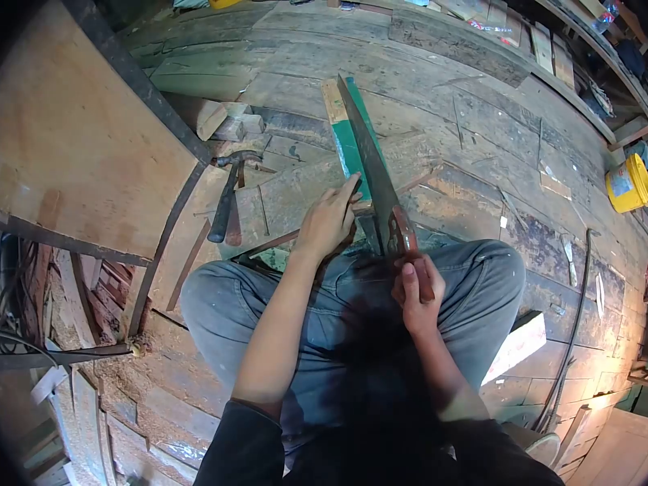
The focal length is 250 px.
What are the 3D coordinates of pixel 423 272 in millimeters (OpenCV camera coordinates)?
(136, 41, 320)

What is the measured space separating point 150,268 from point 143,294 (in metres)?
0.081

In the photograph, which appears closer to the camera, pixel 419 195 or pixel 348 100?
pixel 348 100

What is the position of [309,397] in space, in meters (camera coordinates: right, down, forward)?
(-0.026, 0.245, 0.341)

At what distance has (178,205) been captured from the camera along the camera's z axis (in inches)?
22.07

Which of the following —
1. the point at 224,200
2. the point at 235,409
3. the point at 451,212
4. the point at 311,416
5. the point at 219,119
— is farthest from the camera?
the point at 451,212

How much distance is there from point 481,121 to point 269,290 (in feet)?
2.702

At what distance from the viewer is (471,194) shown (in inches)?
24.03

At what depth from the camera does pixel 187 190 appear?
1.867 ft

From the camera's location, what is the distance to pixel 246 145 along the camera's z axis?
652 millimetres

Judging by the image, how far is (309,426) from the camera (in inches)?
12.96

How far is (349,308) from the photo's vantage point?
1.566 ft

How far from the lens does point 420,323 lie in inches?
12.36

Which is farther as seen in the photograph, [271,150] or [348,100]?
[271,150]

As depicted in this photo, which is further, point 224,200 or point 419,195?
point 419,195

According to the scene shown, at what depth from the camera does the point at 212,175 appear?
59.3 cm

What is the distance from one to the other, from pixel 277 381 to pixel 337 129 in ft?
1.635

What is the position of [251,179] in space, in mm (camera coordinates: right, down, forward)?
(-192, -167, 625)

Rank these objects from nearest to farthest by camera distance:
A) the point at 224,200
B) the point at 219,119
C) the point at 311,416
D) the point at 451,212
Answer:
the point at 311,416 < the point at 224,200 < the point at 219,119 < the point at 451,212

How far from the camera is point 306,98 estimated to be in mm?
677

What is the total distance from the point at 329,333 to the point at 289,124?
0.565 m

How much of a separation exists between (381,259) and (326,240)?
0.554 feet

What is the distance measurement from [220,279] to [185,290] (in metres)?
0.066
